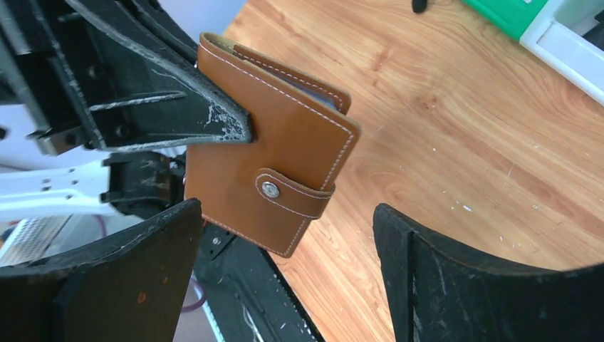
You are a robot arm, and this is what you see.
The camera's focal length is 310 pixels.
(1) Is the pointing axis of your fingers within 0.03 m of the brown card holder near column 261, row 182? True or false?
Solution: true
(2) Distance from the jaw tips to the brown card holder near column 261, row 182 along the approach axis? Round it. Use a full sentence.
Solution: To be level with the brown card holder near column 261, row 182, the gripper must still advance 0.01 m.
